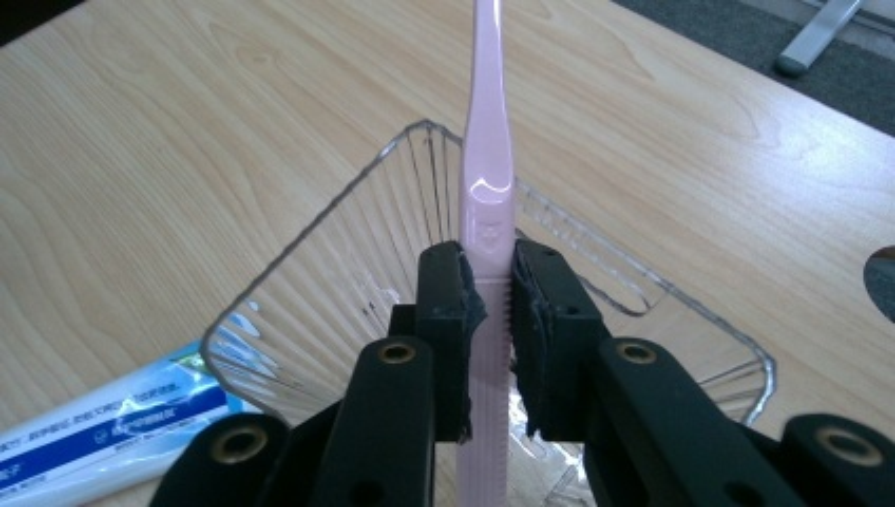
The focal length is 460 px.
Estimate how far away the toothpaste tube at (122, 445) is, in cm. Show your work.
Physical span ≈ 4.2 cm
Edge pixels: (97, 392), (139, 480)
Apparent span = sqrt((139 - 97)^2 + (480 - 392)^2) = 98 px
Distance from the camera = focal length * physical span / apparent span = 460 * 4.2 / 98 = 19.7 cm
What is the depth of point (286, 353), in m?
0.152
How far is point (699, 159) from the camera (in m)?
0.260
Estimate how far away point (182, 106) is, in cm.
30.4
